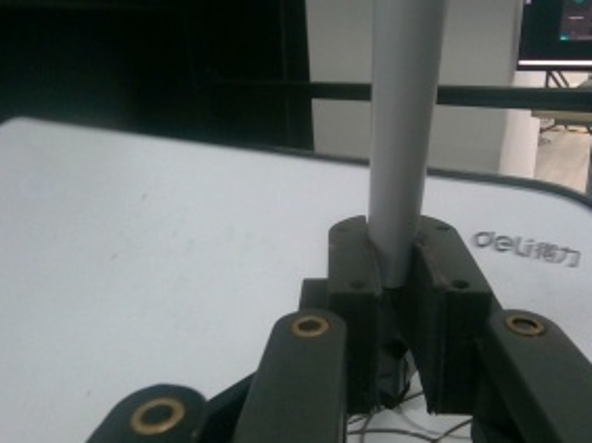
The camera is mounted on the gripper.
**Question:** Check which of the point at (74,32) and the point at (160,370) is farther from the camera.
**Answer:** the point at (74,32)

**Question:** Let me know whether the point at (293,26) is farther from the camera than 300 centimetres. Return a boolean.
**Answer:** false

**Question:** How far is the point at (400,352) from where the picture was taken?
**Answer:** 9.6 centimetres

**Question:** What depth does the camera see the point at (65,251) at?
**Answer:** 23.1 centimetres

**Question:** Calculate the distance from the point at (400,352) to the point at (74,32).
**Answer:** 130.5 centimetres

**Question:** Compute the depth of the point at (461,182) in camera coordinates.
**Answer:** 14.5 centimetres

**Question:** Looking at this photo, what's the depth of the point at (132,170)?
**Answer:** 23.9 centimetres

